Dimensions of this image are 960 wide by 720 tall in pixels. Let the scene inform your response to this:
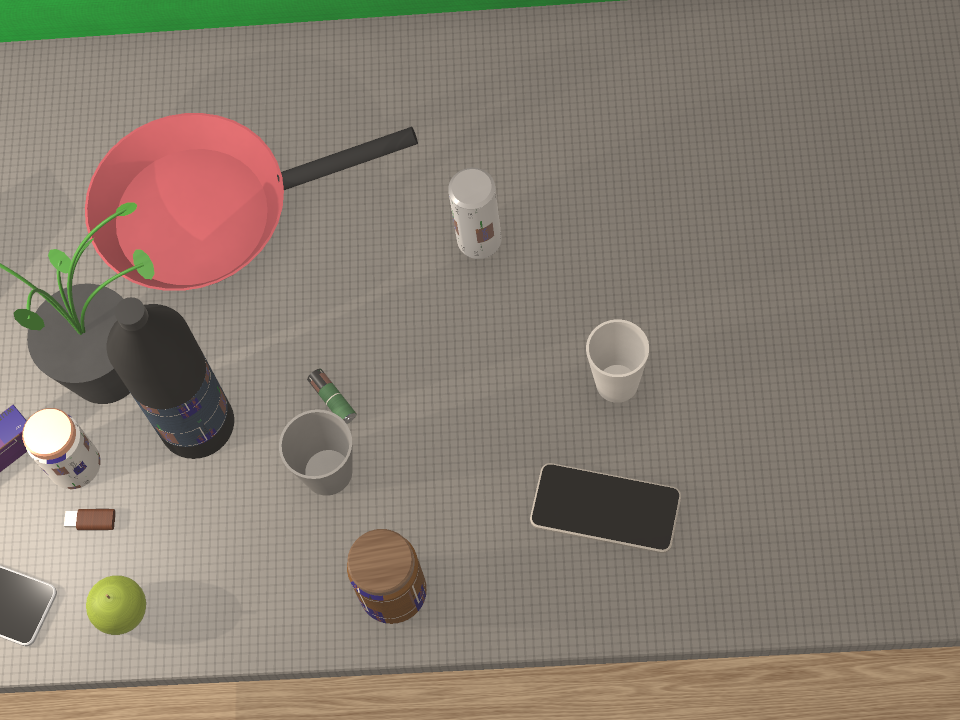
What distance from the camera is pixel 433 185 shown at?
2.144 metres

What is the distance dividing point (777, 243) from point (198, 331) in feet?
2.266

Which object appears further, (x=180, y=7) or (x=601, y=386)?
(x=180, y=7)

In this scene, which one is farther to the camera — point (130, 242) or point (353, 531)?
point (130, 242)

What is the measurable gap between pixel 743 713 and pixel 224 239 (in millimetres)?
1169

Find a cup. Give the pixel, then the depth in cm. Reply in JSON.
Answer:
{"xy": [617, 357], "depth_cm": 201.6}

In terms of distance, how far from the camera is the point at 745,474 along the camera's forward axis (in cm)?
197.3

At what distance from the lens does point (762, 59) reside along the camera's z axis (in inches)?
85.90

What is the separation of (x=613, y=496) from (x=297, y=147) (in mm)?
596

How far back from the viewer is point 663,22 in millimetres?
2213

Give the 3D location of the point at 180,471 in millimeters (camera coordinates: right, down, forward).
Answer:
(-342, 127, 2020)

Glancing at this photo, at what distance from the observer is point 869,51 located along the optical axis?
217.6 centimetres

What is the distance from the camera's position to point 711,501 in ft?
6.443

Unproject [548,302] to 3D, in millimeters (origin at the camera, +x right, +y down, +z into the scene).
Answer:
(80, -67, 2072)

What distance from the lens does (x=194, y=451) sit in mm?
2004

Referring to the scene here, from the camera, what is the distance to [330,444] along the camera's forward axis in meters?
2.002

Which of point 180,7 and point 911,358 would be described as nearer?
point 911,358

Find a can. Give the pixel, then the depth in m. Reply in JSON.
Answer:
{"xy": [475, 212], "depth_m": 1.988}

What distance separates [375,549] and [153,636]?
0.292m
